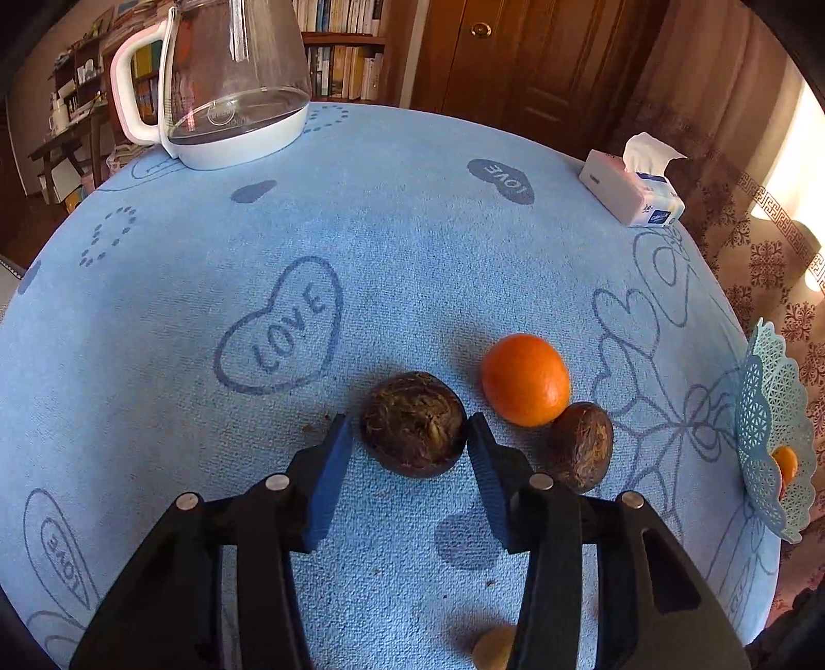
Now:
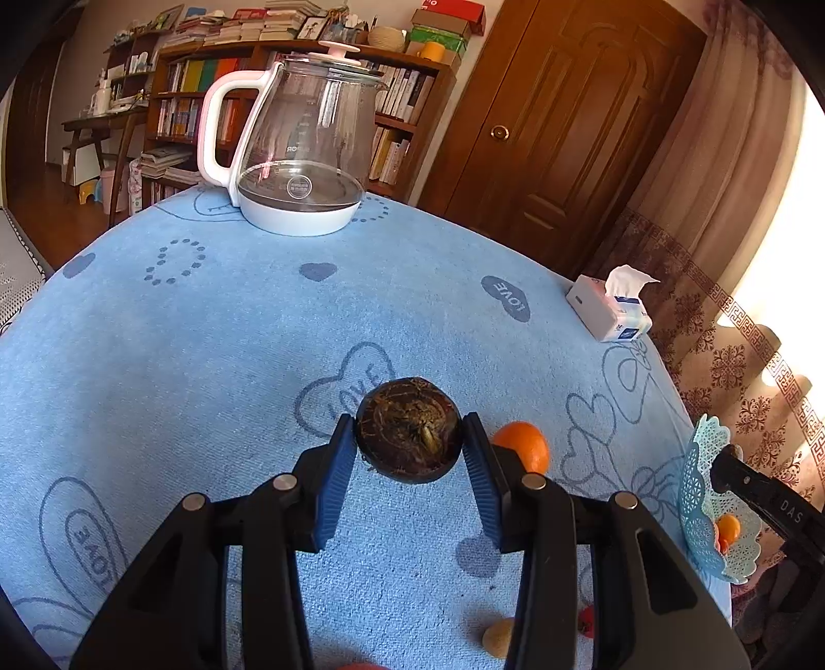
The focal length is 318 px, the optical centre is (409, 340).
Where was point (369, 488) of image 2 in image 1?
hidden
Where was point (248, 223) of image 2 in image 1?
[187, 170]
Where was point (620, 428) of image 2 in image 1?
[664, 333]
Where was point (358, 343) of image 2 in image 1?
[294, 261]
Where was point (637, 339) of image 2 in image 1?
[669, 225]
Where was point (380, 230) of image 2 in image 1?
[337, 134]
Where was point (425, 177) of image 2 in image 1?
[410, 87]
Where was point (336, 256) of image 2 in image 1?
[278, 171]
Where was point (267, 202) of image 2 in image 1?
[195, 140]
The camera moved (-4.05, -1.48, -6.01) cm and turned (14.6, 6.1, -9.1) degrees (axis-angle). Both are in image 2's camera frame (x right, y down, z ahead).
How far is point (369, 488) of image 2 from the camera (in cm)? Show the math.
In image 1: hidden, so can't triangulate
Estimated depth ≈ 15.6 cm
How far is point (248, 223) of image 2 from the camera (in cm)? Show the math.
In image 1: (187, 170)
Lens distortion: too large to triangulate
Estimated depth ≈ 28.1 cm
